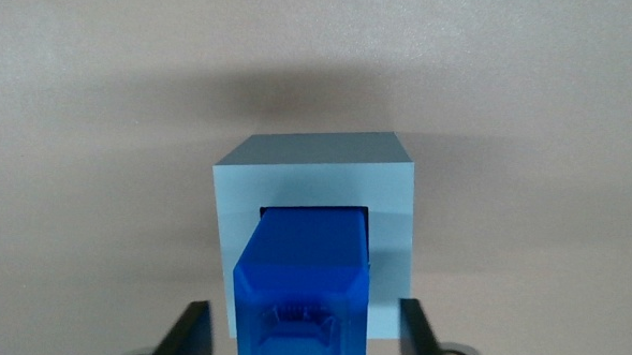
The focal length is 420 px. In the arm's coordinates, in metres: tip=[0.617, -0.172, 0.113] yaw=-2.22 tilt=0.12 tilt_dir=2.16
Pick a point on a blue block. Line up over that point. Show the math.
Blue block: at (302, 275)
Where the gripper would land: (308, 304)
Offset right in the picture ~ 0.000 m
Offset up in the picture ~ 0.019 m
Picture right, in the arm's axes = (cos(yaw), sin(yaw)) = (cos(-2.22), sin(-2.22)) = (-0.605, -0.797)
Picture up, in the arm's axes = (-sin(yaw), cos(yaw)) = (0.797, -0.605)
Move = offset right * picture right + offset up * picture up = 0.000 * (-0.605, -0.797) + 0.019 * (0.797, -0.605) = (0.015, -0.011) m
Goal = tip + move = (0.617, -0.172) + (0.015, -0.011) = (0.632, -0.183) m
Length of the move = sqrt(0.015**2 + (-0.011)**2) = 0.019 m
Lined up to begin with (within 0.02 m)? 0.019 < 0.02, so yes
